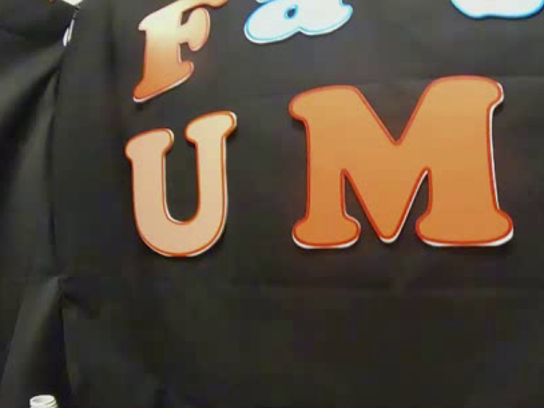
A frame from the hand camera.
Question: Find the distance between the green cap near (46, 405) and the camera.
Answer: About 41.5 cm.

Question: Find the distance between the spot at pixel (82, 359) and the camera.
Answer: About 90.3 cm.

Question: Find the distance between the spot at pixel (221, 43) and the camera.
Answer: About 84.3 cm.

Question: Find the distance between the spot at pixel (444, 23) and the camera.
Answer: About 64.2 cm.

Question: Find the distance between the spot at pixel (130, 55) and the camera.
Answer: About 97.0 cm.

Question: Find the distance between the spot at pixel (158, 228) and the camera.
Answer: About 83.5 cm.

